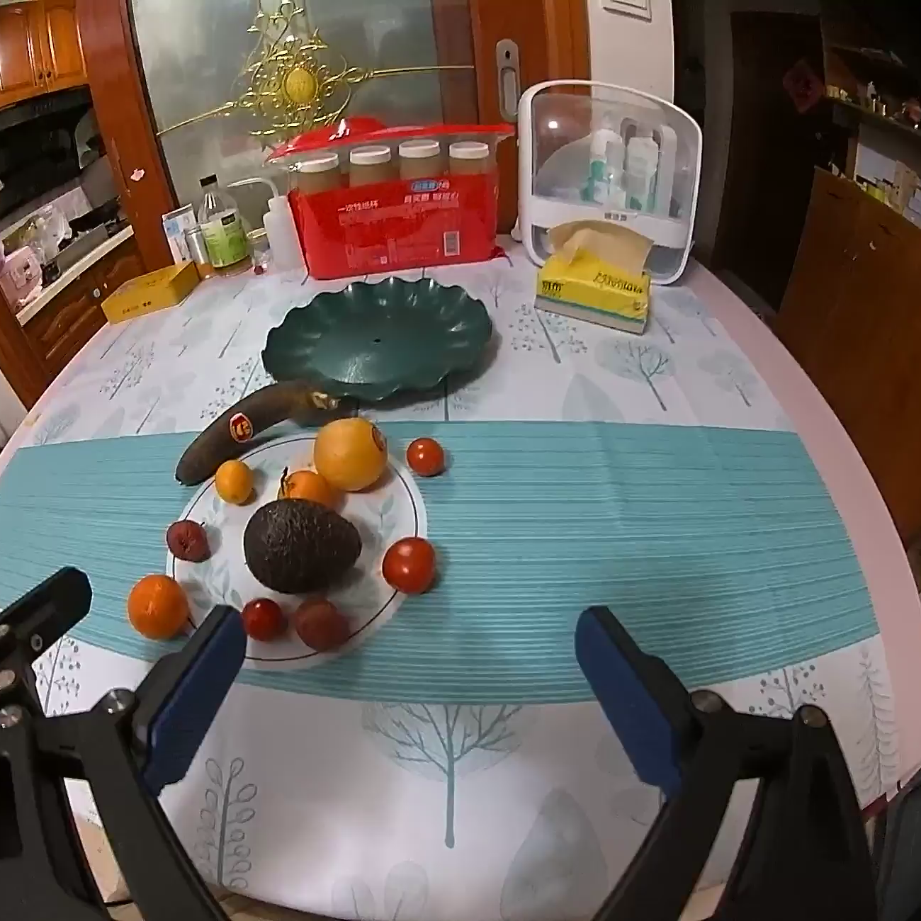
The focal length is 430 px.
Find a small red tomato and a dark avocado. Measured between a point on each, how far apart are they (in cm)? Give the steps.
Small red tomato: at (410, 561), depth: about 25.5 cm
Dark avocado: at (300, 545), depth: about 24.1 cm
Gap in the image plane: about 6.4 cm
Depth gap = 25.5 - 24.1 = 1.4 cm
Total distance = sqrt(gap in the image plane^2 + depth gap^2) = sqrt(6.4^2 + 1.4^2) = 6.6 cm
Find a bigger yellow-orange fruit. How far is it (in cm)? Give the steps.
Pixel: (351, 458)
Opposite edges: (313, 454), (386, 454)
Size in pixels = 386 - 313 = 73 px
Actual size: about 5.2 cm
Distance = focal length * actual size / size in pixels = 430 * 5.2 / 73 = 30.6 cm
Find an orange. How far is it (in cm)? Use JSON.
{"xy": [159, 602], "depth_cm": 24.1}
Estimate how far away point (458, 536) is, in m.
0.293
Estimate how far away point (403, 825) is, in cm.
18.0
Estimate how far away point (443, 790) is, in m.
0.191
